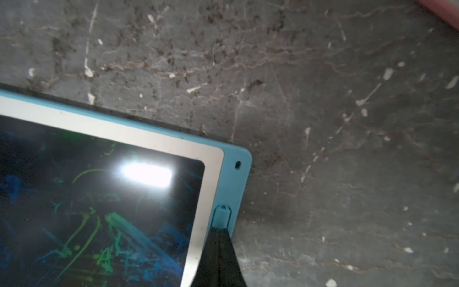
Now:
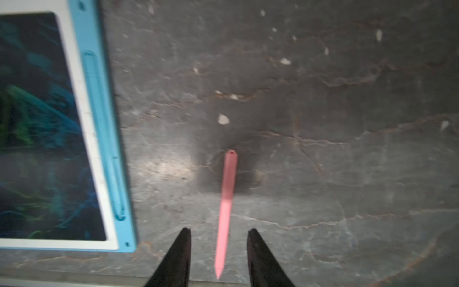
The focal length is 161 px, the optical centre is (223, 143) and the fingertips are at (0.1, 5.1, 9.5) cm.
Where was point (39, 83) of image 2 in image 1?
[152, 219]
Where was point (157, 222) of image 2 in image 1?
out of view
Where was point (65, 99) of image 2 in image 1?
[175, 240]
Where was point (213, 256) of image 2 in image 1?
out of view
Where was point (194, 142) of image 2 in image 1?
out of view
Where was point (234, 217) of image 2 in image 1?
out of view
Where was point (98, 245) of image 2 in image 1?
out of view
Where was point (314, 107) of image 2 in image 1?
out of view
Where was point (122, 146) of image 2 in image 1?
out of view
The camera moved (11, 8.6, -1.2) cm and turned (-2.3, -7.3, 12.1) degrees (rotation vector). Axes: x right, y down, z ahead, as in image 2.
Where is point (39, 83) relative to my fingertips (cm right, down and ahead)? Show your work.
Match in image 1: (152, 219)
Lens distortion: small
With the camera's turn undone = (152, 219) rotated by (2.3, 7.3, -12.1) degrees = (192, 219)
Disparity in x = 192 − 39 = 153 px
Pixels from centre = 192 − 223 = -31 px
Depth = (focal length × move right − pixels from centre × move ahead) ÷ disparity = (161 × 11 − (-31) × (-1.2)) ÷ 153 = (1771 − 37.2) ÷ 153 = 1733.8 ÷ 153 = 11.3 cm
Right of the camera ≈ -12.9 cm
Down from the camera ≈ -4.0 cm
Offset = (right, down, depth) − fingertips = (-12.9, -4.0, 11.3) − (0.1, 5.1, 9.5) = (-13.0, -9.1, 1.8) cm
If I closed now, would that point be between the fingertips? no
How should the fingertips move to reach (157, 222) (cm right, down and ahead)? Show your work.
Match in image 1: out of view, so can't triangulate
Depth ≈ 14.5 cm
Right of the camera ≈ -5.9 cm
Down from the camera ≈ 6.6 cm
Offset = (right, down, depth) − fingertips = (-5.9, 6.6, 14.5) − (0.1, 5.1, 9.5) = (-6.0, 1.5, 5.0) cm
If I closed now, would that point be between the fingertips? no
